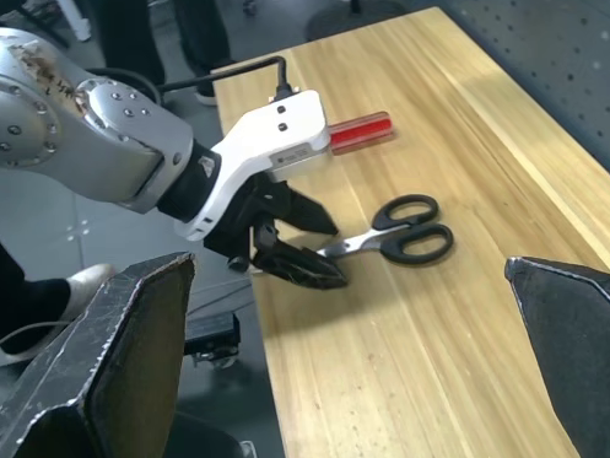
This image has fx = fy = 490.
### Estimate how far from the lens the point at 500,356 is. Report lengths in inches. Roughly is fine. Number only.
11

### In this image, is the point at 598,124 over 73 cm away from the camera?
no

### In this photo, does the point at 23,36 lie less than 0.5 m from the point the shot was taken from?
yes

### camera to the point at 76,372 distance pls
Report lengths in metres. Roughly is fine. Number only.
0.06

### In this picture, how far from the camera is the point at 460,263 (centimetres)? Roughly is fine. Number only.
33

